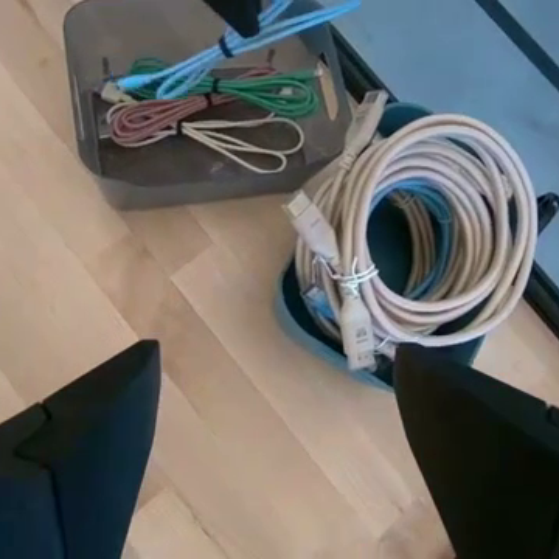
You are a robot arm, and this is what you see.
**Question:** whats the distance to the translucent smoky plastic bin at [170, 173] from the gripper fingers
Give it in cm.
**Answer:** 33.6 cm.

